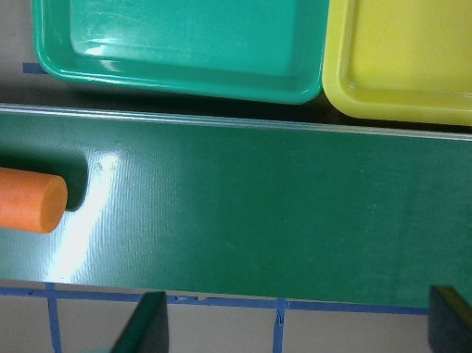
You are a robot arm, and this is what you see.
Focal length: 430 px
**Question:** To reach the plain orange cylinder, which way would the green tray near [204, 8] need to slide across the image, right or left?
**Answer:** left

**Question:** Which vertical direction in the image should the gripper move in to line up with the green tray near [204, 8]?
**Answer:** up

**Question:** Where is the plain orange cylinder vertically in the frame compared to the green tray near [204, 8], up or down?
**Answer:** down

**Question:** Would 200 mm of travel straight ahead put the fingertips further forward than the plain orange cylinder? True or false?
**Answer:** true

